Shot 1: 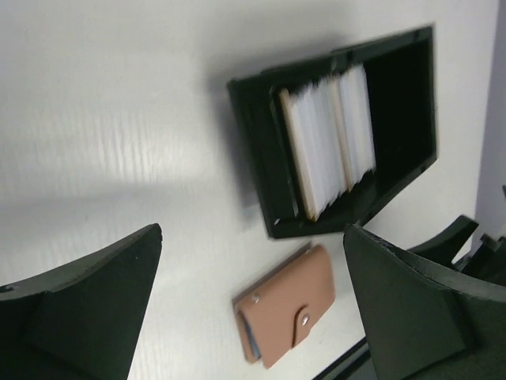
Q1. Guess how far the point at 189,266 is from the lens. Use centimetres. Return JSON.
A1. {"value_cm": 22.7}

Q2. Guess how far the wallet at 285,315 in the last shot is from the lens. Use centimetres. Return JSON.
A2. {"value_cm": 27.2}

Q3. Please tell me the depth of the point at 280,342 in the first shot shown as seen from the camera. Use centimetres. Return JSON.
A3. {"value_cm": 27.6}

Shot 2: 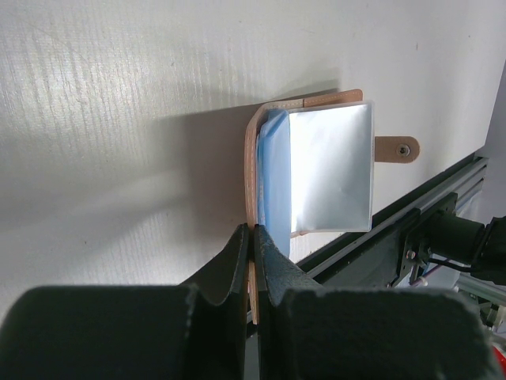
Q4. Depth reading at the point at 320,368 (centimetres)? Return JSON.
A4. {"value_cm": 2.8}

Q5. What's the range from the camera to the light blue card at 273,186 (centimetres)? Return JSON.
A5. {"value_cm": 15.2}

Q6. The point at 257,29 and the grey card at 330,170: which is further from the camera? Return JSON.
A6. {"value": "grey card at 330,170"}

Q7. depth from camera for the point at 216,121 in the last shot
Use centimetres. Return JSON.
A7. {"value_cm": 16.9}

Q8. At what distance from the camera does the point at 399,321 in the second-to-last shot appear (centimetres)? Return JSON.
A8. {"value_cm": 9.2}

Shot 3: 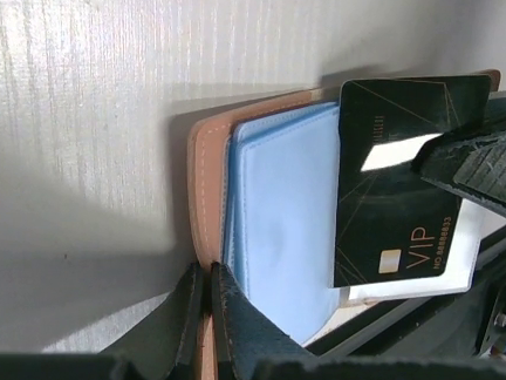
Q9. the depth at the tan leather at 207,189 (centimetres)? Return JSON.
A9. {"value_cm": 13.4}

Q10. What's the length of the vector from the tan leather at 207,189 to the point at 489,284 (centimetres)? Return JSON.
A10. {"value_cm": 32.4}

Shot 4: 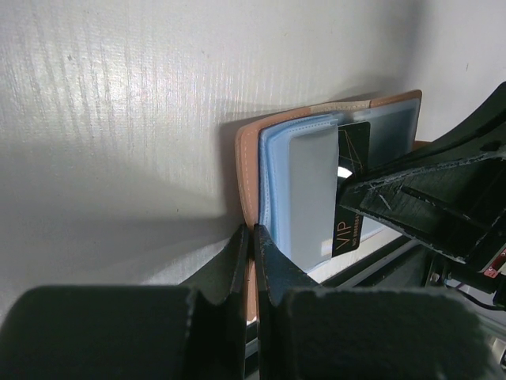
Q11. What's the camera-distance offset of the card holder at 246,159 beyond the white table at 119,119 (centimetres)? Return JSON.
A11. {"value_cm": 3.2}

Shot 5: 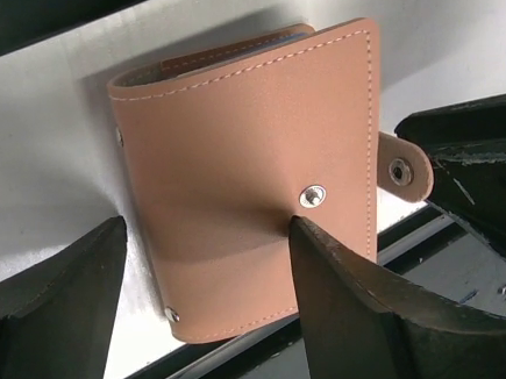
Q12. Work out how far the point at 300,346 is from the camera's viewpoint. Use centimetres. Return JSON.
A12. {"value_cm": 23.7}

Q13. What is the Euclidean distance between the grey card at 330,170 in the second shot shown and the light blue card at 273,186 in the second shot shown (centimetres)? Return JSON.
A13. {"value_cm": 7.3}

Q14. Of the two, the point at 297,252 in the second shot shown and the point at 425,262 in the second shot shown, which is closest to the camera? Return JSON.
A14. {"value": "point at 297,252 in the second shot shown"}

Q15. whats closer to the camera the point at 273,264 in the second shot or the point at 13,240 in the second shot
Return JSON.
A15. {"value": "point at 273,264 in the second shot"}

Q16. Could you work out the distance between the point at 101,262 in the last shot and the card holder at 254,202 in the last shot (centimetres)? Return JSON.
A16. {"value_cm": 5.0}

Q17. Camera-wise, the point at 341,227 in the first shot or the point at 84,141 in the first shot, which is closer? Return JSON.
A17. {"value": "point at 84,141 in the first shot"}

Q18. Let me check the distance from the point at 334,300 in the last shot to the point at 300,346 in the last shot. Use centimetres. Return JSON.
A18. {"value_cm": 15.2}

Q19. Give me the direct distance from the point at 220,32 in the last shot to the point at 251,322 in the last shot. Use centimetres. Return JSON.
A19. {"value_cm": 10.2}

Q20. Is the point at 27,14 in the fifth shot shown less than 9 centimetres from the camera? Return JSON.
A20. {"value": true}

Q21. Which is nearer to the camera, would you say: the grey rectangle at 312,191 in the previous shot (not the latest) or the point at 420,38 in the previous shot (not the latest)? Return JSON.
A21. {"value": "grey rectangle at 312,191 in the previous shot (not the latest)"}

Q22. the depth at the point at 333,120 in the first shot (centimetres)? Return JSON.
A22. {"value_cm": 21.0}

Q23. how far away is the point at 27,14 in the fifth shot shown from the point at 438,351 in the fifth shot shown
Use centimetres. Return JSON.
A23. {"value_cm": 7.7}

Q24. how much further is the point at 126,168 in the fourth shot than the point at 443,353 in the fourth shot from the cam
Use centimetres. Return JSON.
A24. {"value_cm": 7.5}

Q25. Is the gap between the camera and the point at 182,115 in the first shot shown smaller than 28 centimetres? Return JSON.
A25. {"value": true}

